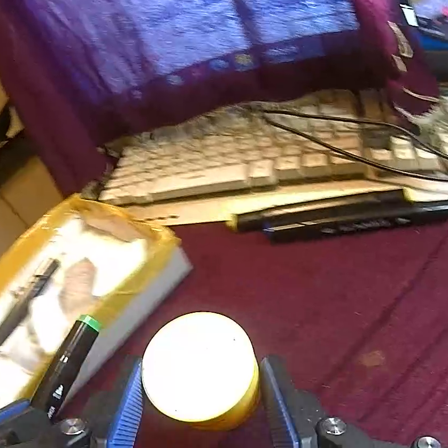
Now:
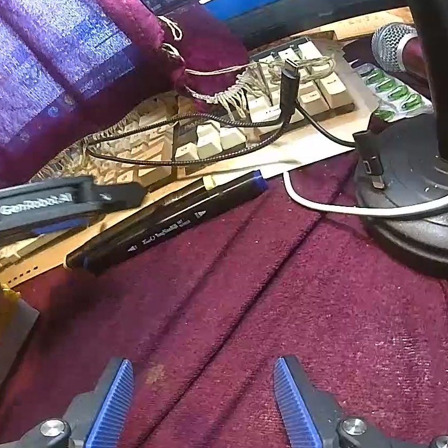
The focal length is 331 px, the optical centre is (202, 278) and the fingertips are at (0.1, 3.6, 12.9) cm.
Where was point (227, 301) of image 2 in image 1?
[434, 308]
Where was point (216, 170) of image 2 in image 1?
[410, 185]
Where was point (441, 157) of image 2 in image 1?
out of view
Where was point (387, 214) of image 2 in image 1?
out of view
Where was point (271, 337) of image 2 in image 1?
out of view
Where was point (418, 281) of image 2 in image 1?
out of view
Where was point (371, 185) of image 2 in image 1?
out of view
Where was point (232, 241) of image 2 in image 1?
[432, 256]
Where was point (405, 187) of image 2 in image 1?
out of view
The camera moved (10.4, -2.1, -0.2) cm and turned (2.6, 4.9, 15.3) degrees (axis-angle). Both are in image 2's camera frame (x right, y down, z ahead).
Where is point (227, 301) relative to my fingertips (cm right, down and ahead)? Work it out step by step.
In image 1: (434, 308)
Lens distortion: too large to triangulate
Depth by eye ≈ 16.1 cm
Right of the camera = (x - centre x) * depth / focal length = (227 - 202) * 16.1 / 331 = 1.2 cm
Down from the camera = (y - centre y) * depth / focal length = (301 - 278) * 16.1 / 331 = 1.1 cm
From the fingertips = (right, down, depth) - fingertips = (1.2, 1.1, 16.1) - (0.1, 3.6, 12.9) = (1.1, -2.5, 3.2) cm
Is that point where the fingertips would close? no
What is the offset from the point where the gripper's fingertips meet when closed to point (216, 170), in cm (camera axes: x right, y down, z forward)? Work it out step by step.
In image 1: (410, 185)
Lens distortion: too large to triangulate
Depth by eye ≈ 22.7 cm
Right of the camera ≈ 0.9 cm
Down from the camera ≈ -7.7 cm
From the fingertips = (right, down, depth) - fingertips = (0.9, -7.7, 22.7) - (0.1, 3.6, 12.9) = (0.8, -11.3, 9.8) cm
Is that point where the fingertips would close? no
